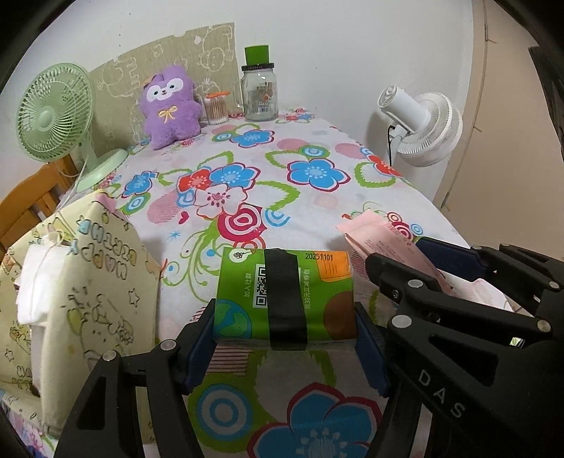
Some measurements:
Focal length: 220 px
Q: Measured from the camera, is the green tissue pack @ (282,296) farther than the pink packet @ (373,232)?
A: No.
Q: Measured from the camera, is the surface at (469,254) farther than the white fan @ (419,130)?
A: No.
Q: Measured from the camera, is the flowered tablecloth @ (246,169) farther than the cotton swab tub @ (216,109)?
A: No.
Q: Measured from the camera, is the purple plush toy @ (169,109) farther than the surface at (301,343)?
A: Yes.
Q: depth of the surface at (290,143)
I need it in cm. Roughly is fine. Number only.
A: 34
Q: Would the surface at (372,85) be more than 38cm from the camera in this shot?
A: Yes.
